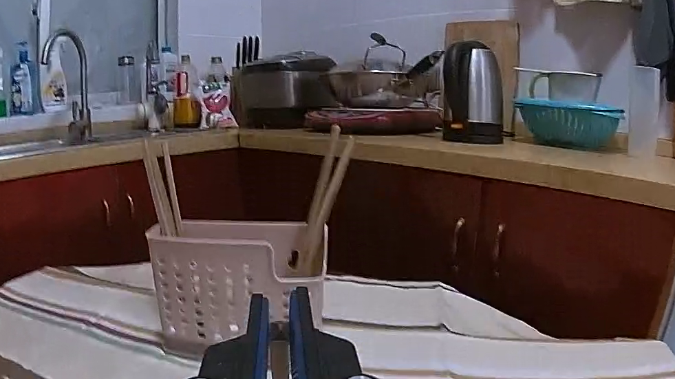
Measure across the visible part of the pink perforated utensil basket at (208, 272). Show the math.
Physical size ~ 18.7 cm
Opposite edges: (156, 292), (325, 265)
Size in the image = sqrt((325 - 156)**2 + (292 - 265)**2) = 171 px
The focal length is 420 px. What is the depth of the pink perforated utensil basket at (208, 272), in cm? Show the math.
Distance from the camera = focal length * physical size / size in the image = 420 * 18.7 / 171 = 45.9 cm
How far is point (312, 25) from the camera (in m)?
1.661
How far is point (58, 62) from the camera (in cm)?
136.2
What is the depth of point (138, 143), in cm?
100.4
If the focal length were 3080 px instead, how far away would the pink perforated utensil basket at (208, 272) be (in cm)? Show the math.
Distance from the camera = focal length * physical size / size in the image = 3080 * 18.7 / 171 = 336.8 cm
